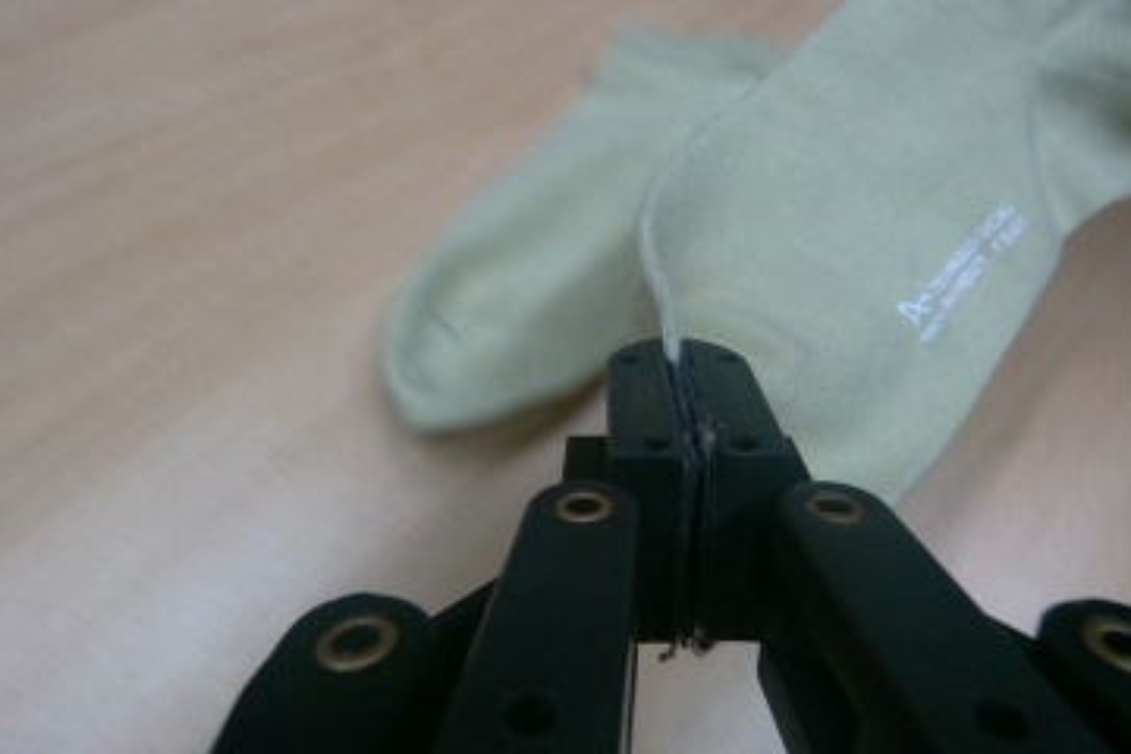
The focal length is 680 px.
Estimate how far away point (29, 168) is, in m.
0.21
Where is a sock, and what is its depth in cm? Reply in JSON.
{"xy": [862, 212], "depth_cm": 13.1}
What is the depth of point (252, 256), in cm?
20.1
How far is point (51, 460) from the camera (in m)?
0.17
